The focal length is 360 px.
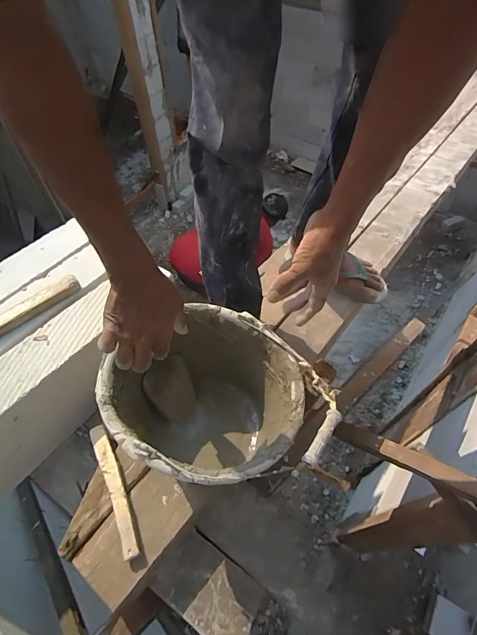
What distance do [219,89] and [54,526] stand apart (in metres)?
2.21

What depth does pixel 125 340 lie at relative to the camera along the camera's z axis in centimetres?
47.9

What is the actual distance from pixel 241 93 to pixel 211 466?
0.57 m

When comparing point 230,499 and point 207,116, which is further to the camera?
point 230,499

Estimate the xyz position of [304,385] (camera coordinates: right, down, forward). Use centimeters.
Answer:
(9.7, 9.9, 52.7)

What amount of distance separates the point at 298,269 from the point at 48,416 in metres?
0.53

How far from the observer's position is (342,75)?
21.57 inches

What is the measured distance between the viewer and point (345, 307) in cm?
89.1

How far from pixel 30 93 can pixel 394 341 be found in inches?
36.35

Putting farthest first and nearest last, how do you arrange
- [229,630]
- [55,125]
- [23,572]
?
[23,572]
[229,630]
[55,125]

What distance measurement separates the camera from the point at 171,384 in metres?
0.65

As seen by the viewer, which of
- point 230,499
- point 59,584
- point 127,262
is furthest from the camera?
point 59,584

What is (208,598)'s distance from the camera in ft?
1.98

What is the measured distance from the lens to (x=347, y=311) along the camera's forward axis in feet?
2.92

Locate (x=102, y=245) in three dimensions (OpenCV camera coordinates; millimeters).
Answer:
(-163, -86, 430)

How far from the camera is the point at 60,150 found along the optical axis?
1.236ft

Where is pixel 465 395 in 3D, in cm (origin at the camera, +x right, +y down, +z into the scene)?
(80.4, 27.6, 127.6)

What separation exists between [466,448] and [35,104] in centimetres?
122.1

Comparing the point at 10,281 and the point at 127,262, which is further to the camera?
the point at 10,281

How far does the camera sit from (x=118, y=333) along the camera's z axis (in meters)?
0.47

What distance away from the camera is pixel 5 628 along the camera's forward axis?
3.199ft

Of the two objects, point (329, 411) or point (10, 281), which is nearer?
point (329, 411)

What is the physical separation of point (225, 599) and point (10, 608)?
112.1 cm
